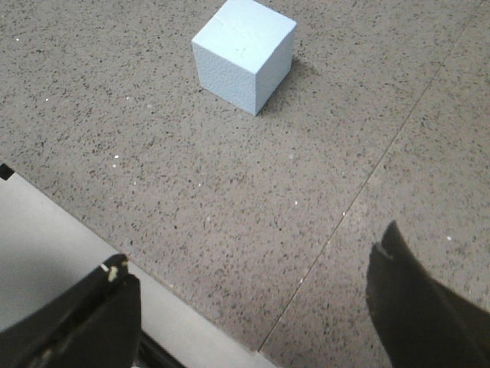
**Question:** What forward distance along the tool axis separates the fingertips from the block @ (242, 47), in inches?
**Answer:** around 8.0 in

